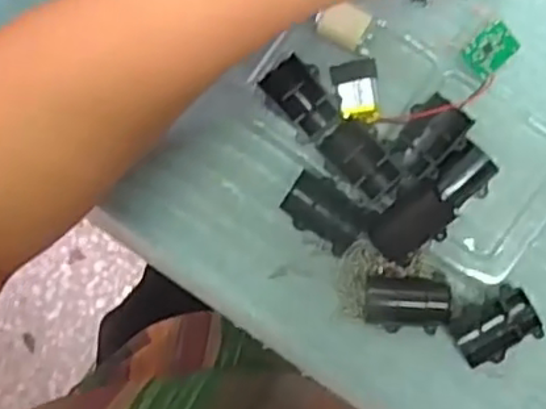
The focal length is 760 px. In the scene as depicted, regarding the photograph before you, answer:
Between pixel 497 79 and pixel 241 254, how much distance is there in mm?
146

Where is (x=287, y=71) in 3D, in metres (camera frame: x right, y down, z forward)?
(0.007, -0.064, 0.359)

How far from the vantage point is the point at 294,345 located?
1.205 feet

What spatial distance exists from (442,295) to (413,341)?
0.027 metres

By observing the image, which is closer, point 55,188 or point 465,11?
point 55,188

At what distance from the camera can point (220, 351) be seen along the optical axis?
1.553 ft

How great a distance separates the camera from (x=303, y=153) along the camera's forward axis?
13.90 inches

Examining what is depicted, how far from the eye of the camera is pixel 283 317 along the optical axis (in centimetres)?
36.8

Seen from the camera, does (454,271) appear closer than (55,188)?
No

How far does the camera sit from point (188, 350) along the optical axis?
0.480m

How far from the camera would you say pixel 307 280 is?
368mm

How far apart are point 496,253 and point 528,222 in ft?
0.065

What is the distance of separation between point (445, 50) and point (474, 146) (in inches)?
1.94

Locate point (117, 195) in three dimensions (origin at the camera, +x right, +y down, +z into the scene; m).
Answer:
(-0.076, -0.005, 0.369)

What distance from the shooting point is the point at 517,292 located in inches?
13.67

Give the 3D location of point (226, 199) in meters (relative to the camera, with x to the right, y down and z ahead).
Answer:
(-0.022, -0.003, 0.368)

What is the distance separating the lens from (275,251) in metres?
0.369

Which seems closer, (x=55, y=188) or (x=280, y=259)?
(x=55, y=188)

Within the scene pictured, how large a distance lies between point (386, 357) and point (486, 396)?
1.85 inches

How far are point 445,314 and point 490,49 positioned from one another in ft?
0.401

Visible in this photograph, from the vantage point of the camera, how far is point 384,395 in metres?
0.364
